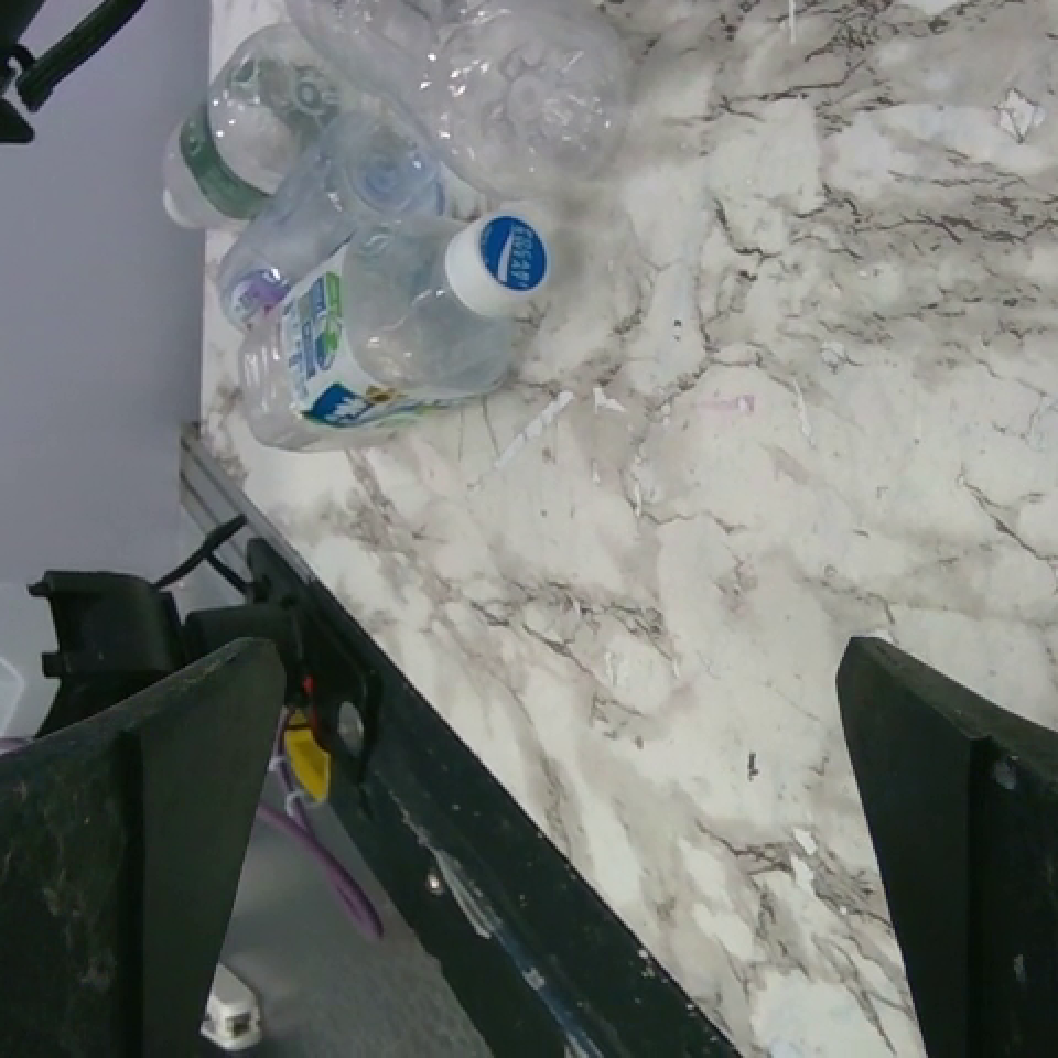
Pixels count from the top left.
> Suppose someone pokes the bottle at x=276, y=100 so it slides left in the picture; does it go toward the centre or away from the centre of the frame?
away from the centre
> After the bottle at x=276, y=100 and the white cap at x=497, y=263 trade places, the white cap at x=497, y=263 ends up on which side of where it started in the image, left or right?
left
